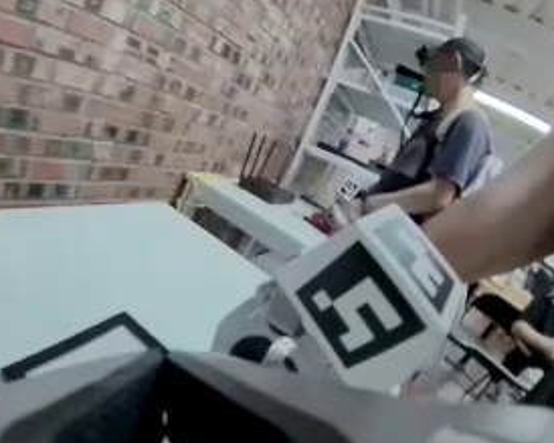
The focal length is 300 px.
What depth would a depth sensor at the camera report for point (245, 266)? 61.7 centimetres
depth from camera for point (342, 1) 155.4 centimetres
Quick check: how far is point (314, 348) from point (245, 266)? 42.7 centimetres
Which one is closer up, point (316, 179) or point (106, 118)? Point (106, 118)
